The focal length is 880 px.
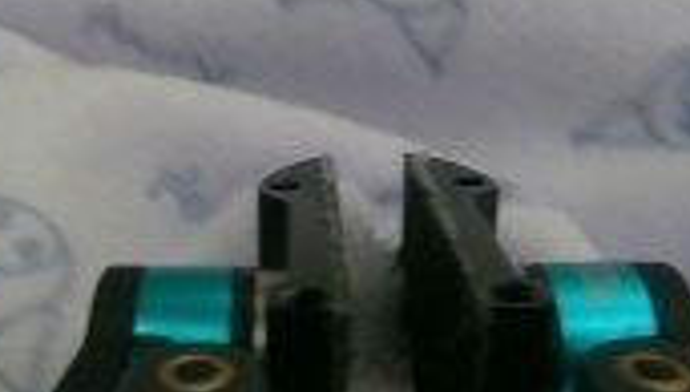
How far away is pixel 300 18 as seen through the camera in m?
0.167

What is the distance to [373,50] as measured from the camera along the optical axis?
0.165m

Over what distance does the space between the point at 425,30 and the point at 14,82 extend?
0.246 ft

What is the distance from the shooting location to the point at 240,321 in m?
0.084

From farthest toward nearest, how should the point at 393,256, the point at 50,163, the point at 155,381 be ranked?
1. the point at 50,163
2. the point at 393,256
3. the point at 155,381

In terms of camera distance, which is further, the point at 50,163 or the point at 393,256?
the point at 50,163

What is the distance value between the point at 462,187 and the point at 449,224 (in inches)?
0.41

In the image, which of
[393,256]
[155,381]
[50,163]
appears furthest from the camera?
[50,163]

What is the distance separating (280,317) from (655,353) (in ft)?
0.105

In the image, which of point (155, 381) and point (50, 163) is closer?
point (155, 381)

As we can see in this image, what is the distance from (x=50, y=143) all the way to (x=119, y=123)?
0.011 m

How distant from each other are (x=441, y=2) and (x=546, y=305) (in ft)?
0.325

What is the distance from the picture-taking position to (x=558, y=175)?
0.483ft

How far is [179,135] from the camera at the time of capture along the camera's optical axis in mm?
140

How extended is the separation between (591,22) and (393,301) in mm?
78

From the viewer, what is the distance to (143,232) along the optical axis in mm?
131

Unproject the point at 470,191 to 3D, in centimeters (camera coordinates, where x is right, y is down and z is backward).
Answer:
(1.3, 0.0, -9.8)

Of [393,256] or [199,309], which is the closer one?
[199,309]

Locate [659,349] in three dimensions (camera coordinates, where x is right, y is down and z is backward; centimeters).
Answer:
(2.6, 1.3, -7.6)

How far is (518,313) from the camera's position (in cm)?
7.8

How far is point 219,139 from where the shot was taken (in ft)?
0.457

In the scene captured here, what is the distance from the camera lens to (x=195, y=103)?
14.4 centimetres

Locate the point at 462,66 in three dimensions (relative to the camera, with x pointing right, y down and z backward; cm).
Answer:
(2.1, -2.4, -16.4)
